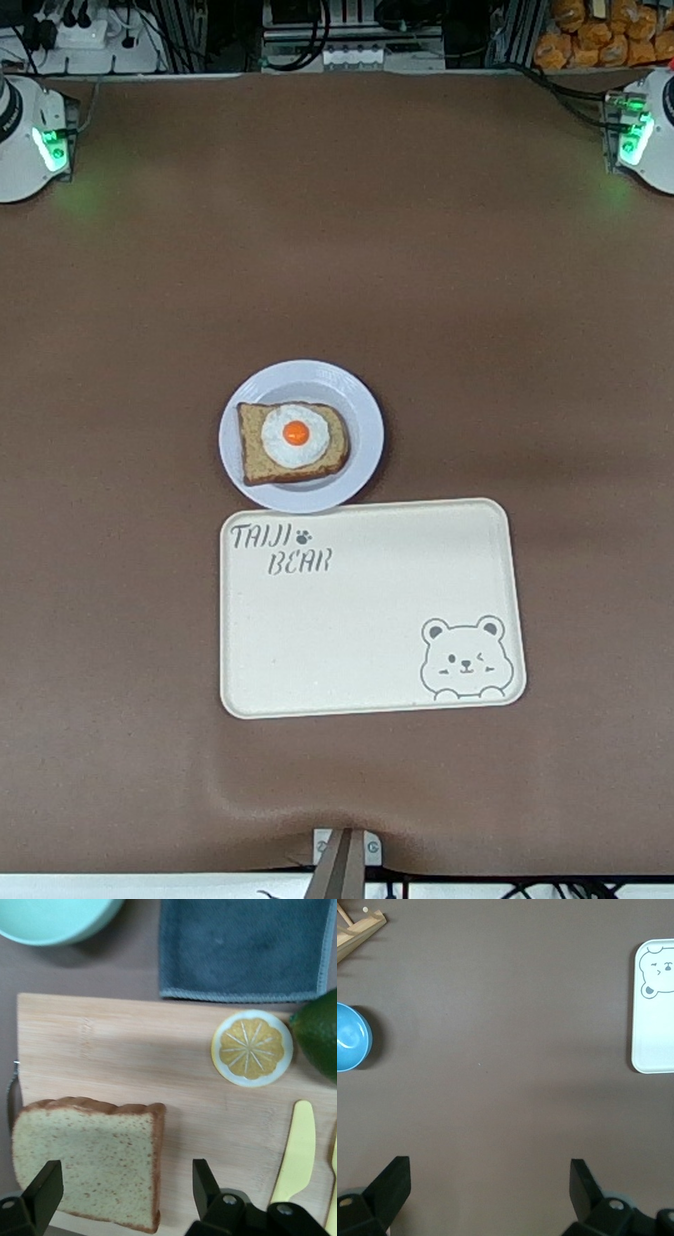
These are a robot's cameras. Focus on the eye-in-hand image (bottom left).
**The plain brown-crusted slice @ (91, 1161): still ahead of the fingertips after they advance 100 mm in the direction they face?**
no

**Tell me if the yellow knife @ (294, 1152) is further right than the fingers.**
yes

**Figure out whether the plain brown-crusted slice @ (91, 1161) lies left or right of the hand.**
left

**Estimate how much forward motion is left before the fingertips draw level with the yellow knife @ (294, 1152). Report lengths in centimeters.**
4.6 cm

